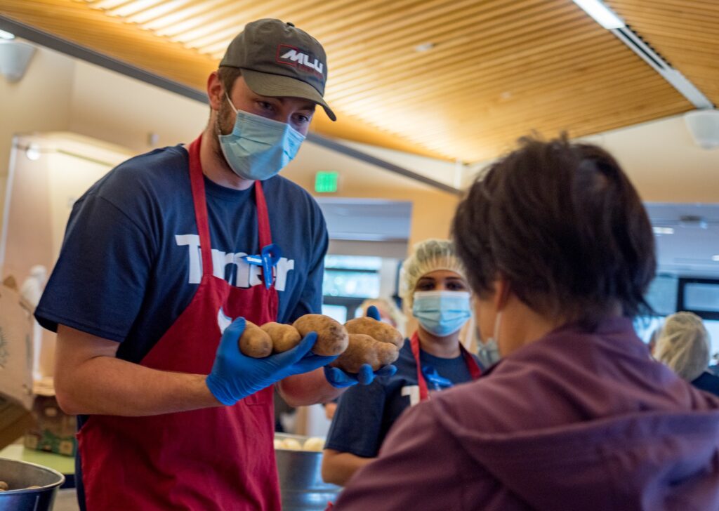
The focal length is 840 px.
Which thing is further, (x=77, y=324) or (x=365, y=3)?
(x=365, y=3)

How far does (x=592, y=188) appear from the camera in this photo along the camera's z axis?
1029mm

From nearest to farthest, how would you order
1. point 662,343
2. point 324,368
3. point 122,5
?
point 324,368 < point 122,5 < point 662,343

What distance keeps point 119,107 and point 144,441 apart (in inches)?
208

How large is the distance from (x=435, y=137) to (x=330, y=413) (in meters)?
3.08

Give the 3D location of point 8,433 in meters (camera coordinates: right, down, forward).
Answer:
(-0.82, 0.41, 1.97)

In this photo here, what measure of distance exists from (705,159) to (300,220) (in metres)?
6.88

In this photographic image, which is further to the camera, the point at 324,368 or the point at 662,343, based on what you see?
the point at 662,343

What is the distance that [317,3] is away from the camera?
15.1 ft

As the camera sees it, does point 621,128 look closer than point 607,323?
No

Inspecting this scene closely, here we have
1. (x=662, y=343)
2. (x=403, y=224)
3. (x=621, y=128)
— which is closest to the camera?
(x=662, y=343)

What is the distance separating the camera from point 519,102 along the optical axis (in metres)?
6.84

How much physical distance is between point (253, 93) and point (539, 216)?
957 millimetres

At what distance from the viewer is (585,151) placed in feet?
3.54

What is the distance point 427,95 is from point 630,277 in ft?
18.4

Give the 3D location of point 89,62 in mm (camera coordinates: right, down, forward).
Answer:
(-1146, -821, 3586)

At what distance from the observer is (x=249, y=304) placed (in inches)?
68.7

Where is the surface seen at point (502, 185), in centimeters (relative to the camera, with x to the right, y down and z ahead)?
(18, -9, 107)

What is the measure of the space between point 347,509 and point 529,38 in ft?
16.2

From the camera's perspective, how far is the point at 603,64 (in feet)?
20.5

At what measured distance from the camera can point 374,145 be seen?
8.14 meters

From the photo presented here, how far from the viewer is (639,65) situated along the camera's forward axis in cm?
634

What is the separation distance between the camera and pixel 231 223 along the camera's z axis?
1771 millimetres
